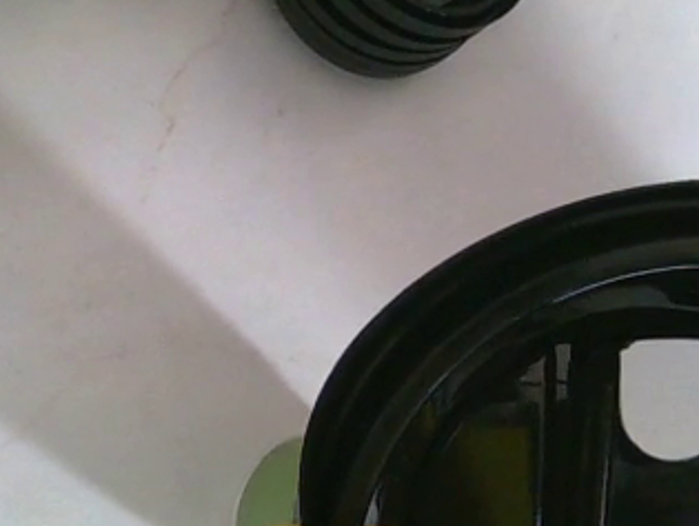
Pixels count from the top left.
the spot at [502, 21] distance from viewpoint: 0.386 m
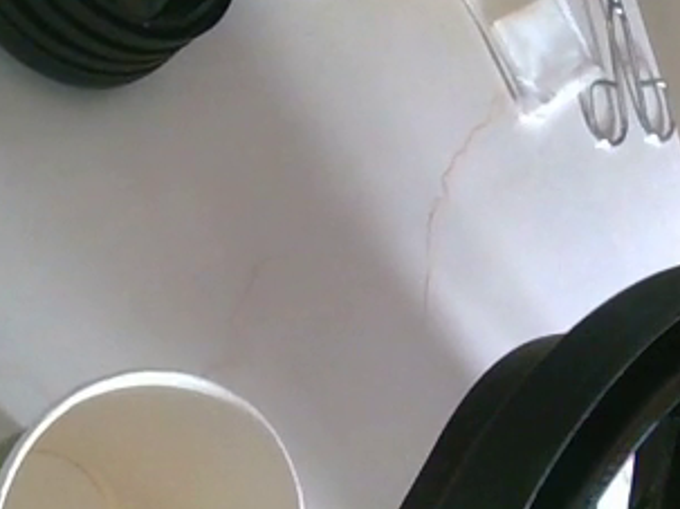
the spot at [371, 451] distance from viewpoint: 0.411 m
